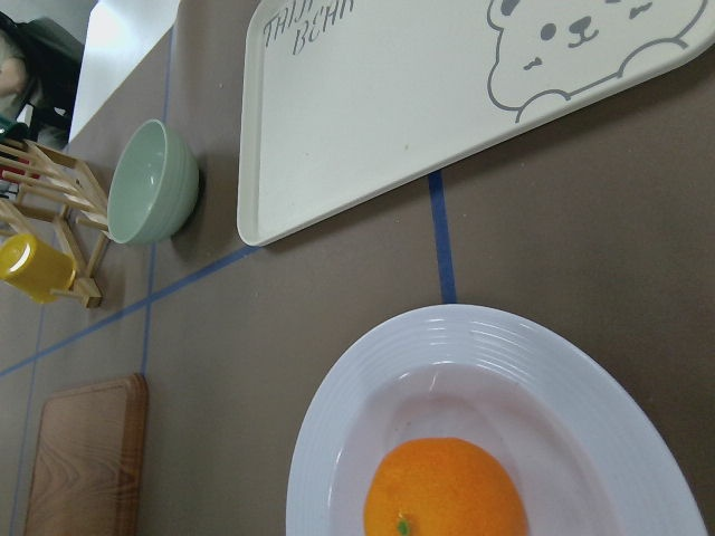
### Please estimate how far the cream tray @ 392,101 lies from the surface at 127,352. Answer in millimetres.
Roughly 425 mm

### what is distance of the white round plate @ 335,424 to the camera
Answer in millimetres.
Roughly 304 mm

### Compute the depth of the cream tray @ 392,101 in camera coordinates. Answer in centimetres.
Roughly 37.2 cm

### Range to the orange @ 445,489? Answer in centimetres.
Roughly 22.0 cm

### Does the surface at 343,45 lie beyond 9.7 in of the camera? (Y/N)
Y

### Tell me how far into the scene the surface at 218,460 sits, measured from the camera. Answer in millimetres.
Roughly 429 mm

